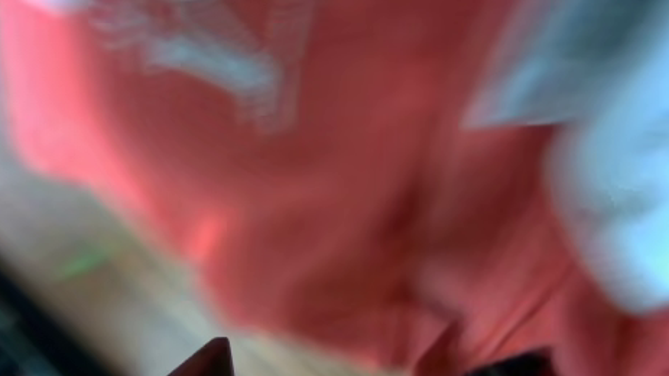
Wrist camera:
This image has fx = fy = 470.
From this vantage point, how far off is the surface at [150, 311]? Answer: 236 mm.
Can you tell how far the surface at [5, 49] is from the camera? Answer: 217 mm.
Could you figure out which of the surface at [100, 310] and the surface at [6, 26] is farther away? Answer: The surface at [100, 310].
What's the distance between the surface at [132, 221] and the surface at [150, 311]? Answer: 51 mm.
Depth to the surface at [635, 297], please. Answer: 100 mm.
